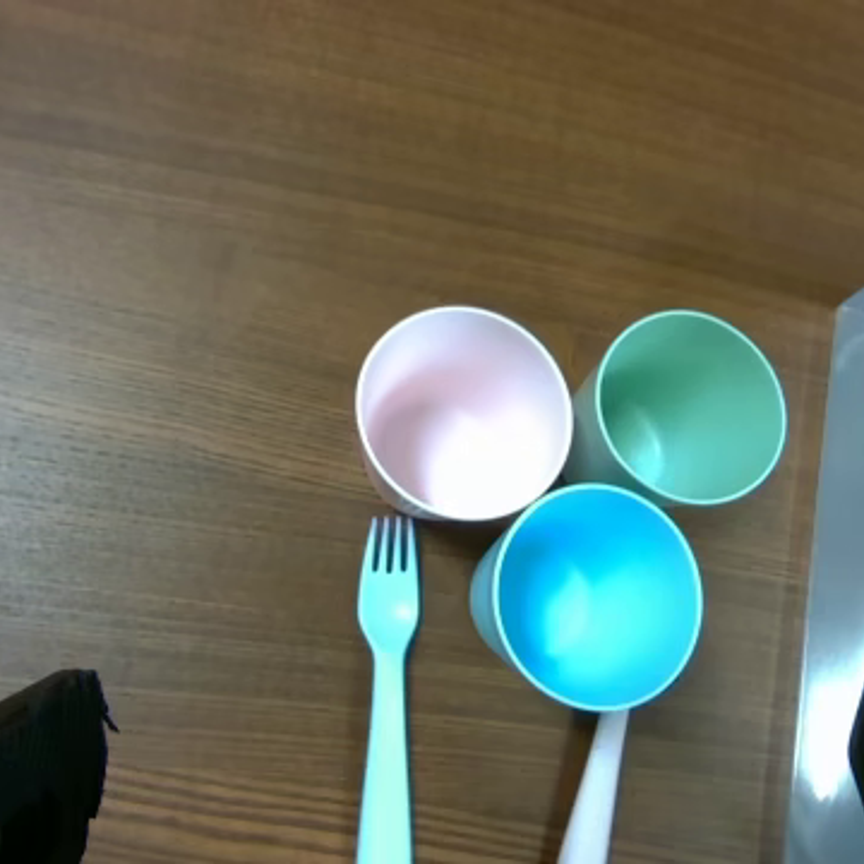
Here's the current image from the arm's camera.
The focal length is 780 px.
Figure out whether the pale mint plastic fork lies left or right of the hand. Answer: left
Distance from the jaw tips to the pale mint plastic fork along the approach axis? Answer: 19.8 cm
